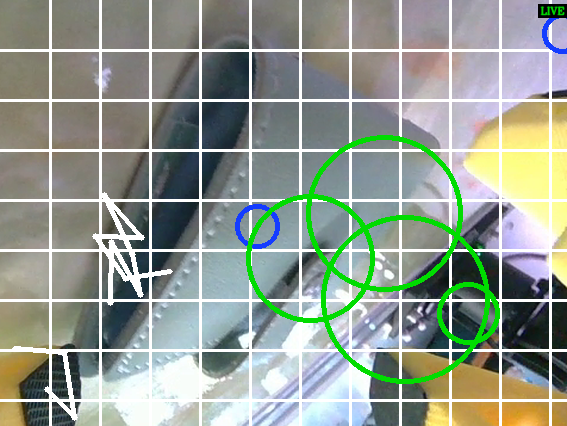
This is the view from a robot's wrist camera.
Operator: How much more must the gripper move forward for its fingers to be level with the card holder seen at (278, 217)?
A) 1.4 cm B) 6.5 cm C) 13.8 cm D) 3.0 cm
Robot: A)
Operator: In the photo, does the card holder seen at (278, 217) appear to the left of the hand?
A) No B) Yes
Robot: A)
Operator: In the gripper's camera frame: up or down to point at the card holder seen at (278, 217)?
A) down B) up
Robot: B)
